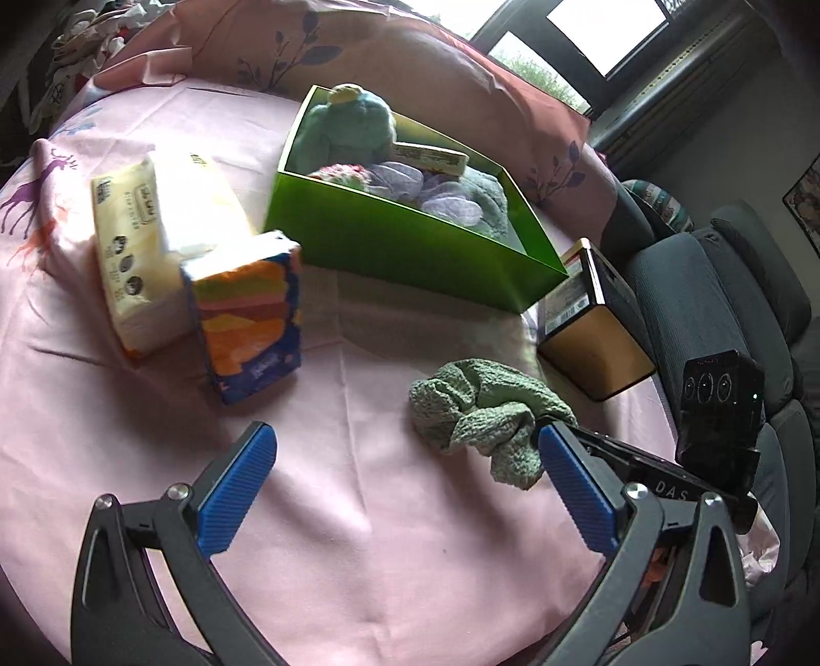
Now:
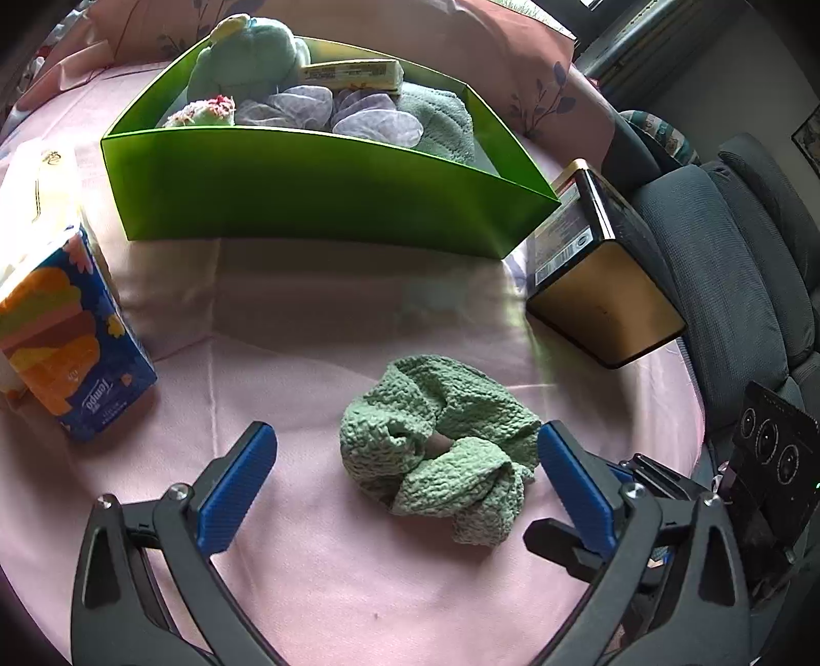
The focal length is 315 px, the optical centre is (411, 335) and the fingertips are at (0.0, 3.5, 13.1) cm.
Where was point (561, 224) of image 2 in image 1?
[566, 290]
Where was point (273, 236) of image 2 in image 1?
[374, 276]
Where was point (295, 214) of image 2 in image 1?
[396, 264]
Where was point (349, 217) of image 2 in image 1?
[429, 272]
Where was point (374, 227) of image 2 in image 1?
[442, 281]
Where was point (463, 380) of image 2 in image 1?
[495, 373]
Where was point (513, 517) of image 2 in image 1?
[536, 459]
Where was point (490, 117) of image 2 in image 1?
[520, 199]
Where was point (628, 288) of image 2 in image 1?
[613, 340]
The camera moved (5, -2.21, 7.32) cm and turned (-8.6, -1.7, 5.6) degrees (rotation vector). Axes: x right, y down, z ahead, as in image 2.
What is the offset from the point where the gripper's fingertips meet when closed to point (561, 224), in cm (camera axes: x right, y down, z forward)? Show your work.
Same point in image 1: (566, 290)
Lens distortion: too large to triangulate
Depth by eye ≈ 21.6 cm
Right of the camera ≈ 11.8 cm
Down from the camera ≈ -8.7 cm
From the fingertips = (right, down, depth) - fingertips = (11.8, -8.7, 21.6) - (0.0, 3.5, 13.1) = (11.8, -12.2, 8.5) cm
Between the fingers? no
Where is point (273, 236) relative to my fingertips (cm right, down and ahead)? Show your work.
Same point in image 1: (374, 276)
Lens distortion: too large to triangulate
Depth by eye ≈ 15.8 cm
Right of the camera ≈ -7.7 cm
Down from the camera ≈ -5.5 cm
From the fingertips = (right, down, depth) - fingertips = (-7.7, -5.5, 15.8) - (0.0, 3.5, 13.1) = (-7.7, -9.0, 2.7) cm
Between the fingers? no
